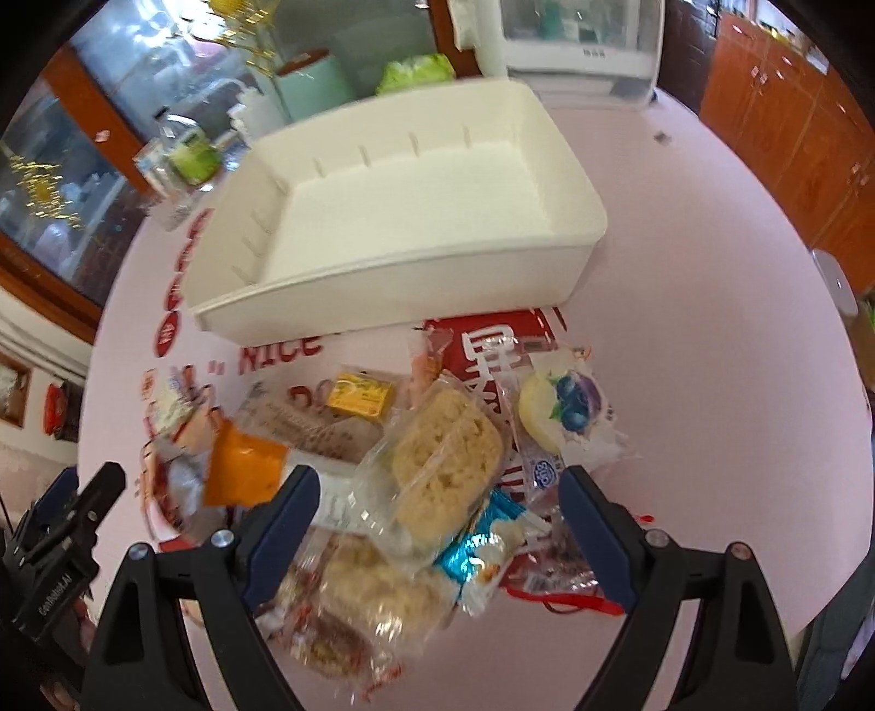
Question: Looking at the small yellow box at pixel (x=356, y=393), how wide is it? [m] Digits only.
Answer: 0.028

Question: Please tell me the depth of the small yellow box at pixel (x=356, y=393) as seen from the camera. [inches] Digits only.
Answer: 8.8

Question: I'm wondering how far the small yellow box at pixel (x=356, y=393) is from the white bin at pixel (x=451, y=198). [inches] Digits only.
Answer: 8.2

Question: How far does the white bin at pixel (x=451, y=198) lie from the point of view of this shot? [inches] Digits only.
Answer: 11.5

